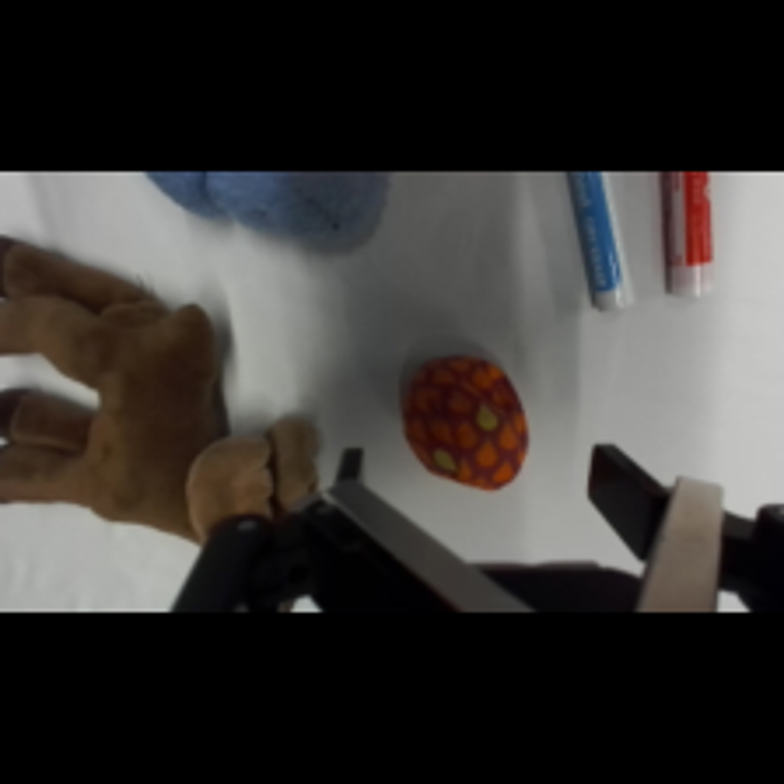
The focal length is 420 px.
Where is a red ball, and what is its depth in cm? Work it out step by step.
Position in the image: (467, 421)
Opposite edges: (465, 358), (465, 484)
Apparent size = 484 − 358 = 126 px
Real size ≈ 6.2 cm
Distance from the camera = focal length × real size ÷ apparent size = 420 × 6.2 ÷ 126 = 20.7 cm
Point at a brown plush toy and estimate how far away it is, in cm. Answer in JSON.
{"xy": [124, 411], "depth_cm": 18.9}
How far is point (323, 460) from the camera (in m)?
0.252
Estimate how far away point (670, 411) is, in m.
0.251
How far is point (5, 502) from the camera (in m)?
0.219
